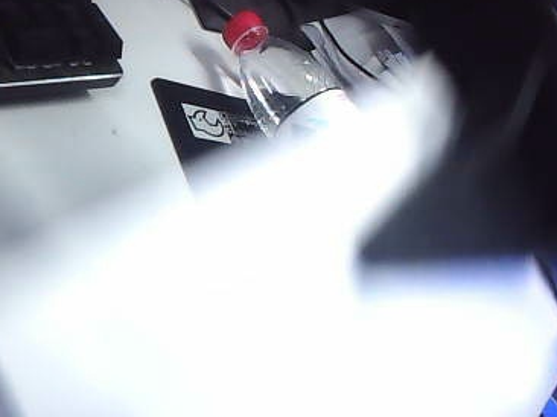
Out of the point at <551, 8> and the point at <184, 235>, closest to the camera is the point at <551, 8>.
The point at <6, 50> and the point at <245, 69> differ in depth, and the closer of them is the point at <6, 50>.
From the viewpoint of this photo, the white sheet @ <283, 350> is 38 cm away.
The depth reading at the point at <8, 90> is 35 cm.
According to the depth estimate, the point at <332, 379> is 39 cm from the camera.
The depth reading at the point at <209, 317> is 37 cm.
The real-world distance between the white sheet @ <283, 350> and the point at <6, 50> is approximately 22 cm.
